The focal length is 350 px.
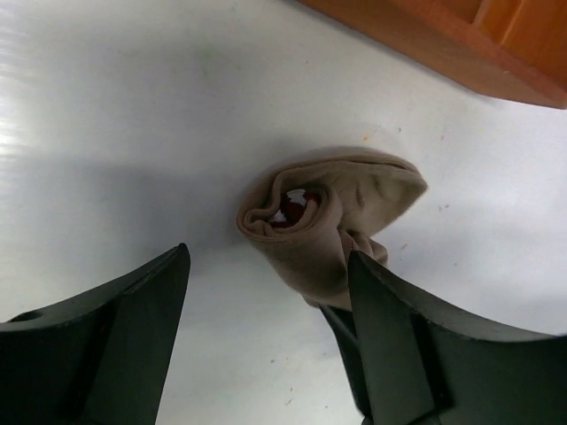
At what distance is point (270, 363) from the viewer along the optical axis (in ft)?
0.762

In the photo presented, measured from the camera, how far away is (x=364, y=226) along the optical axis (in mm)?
194

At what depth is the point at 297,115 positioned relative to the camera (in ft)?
0.518

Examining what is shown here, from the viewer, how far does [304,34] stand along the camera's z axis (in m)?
0.142

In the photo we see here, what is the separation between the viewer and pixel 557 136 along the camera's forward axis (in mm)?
261

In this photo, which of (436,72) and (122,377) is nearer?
(122,377)

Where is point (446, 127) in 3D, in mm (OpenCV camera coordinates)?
(97, -51, 204)

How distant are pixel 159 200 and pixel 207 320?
78mm

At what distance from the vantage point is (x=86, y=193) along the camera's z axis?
0.439 feet

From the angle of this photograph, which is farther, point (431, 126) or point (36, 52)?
point (431, 126)

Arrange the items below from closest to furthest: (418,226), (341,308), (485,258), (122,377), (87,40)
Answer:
(122,377) → (87,40) → (341,308) → (418,226) → (485,258)

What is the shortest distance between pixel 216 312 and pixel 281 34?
14.1 cm

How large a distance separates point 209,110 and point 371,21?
0.071m

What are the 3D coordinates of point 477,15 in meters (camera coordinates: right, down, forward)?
(0.098, -0.100, 0.171)

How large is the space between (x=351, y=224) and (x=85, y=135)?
0.130 m

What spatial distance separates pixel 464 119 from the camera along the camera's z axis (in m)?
0.208

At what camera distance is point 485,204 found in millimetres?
259

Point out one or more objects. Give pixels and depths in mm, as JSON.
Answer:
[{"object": "table", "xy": [105, 107], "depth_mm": 124}, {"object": "tan sock", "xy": [337, 212], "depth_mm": 160}, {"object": "orange tray", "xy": [443, 44], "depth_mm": 126}]
